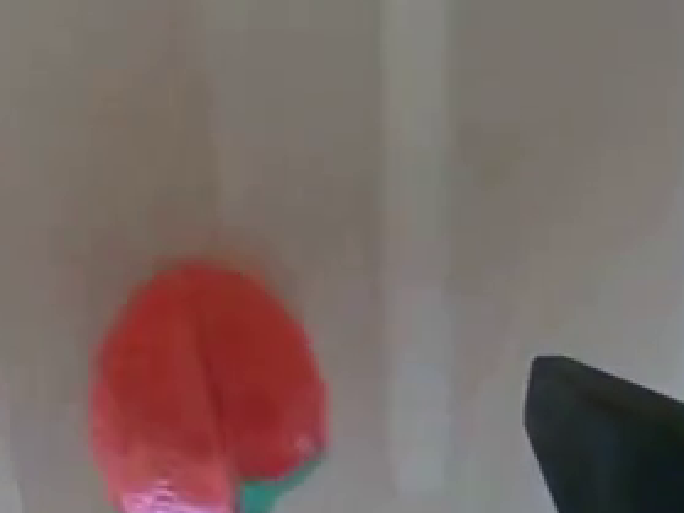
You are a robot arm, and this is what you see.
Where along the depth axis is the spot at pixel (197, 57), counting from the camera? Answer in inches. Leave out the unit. 5.7
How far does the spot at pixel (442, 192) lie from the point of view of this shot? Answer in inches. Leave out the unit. 6.3
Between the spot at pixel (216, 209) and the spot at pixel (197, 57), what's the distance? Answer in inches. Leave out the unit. 1.1
